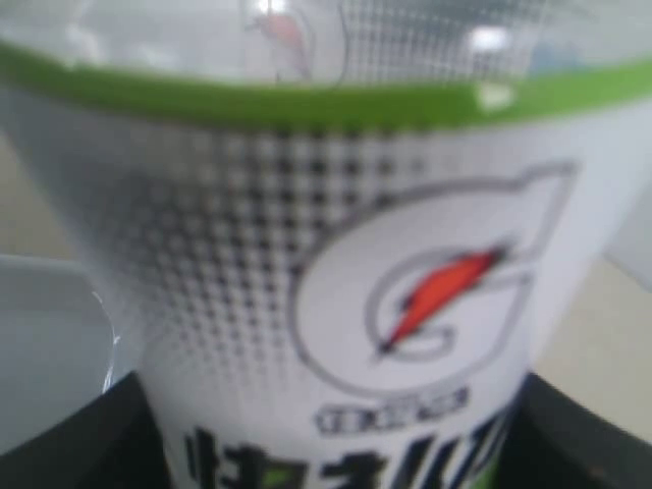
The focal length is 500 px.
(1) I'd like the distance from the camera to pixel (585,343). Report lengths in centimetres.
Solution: 26.7 cm
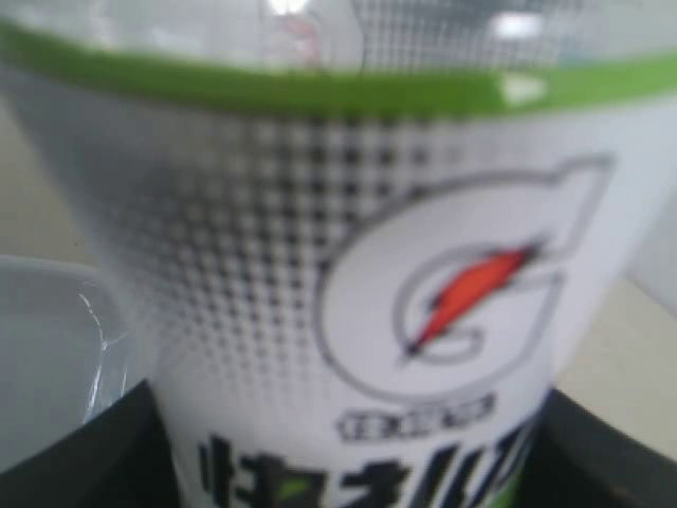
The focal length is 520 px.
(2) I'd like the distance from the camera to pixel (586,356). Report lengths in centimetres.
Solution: 26.7 cm
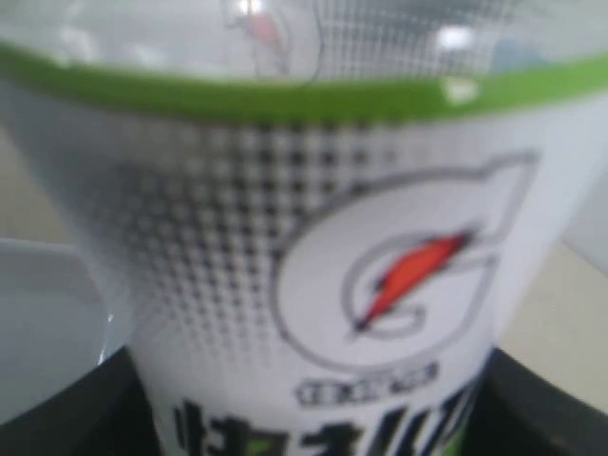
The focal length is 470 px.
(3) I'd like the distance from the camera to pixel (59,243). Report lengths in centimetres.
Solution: 21.1 cm
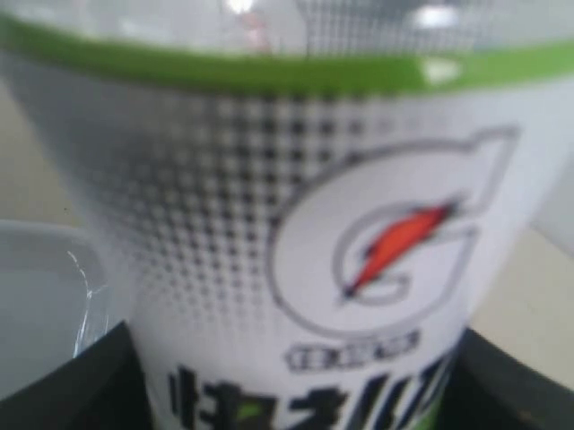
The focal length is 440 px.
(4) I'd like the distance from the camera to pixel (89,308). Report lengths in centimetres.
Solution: 17.4 cm
